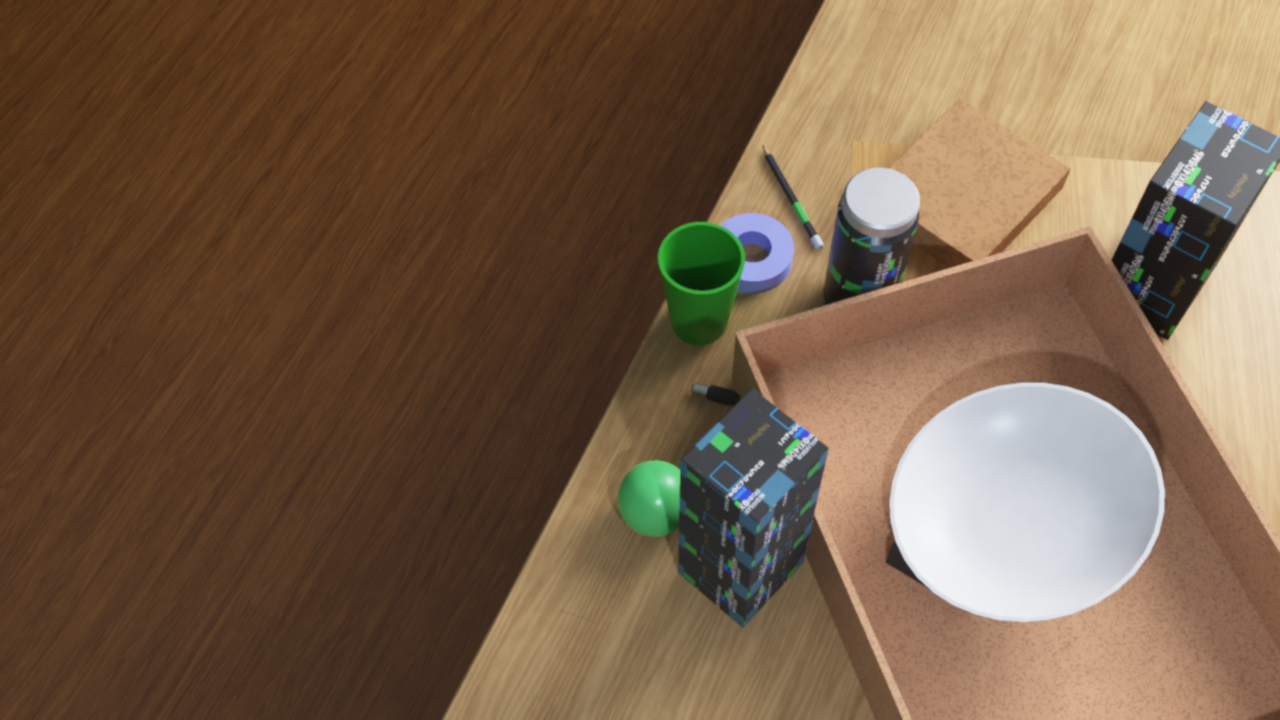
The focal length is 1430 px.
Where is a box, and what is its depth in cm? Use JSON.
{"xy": [1193, 212], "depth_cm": 104.0}
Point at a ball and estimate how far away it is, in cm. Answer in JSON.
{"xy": [650, 498], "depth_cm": 104.3}
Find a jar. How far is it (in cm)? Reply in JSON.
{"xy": [871, 234], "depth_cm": 105.9}
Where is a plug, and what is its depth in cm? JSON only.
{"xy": [716, 394], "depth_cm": 113.3}
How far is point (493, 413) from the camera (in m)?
1.98
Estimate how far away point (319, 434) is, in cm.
197.1
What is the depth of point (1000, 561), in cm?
102.1
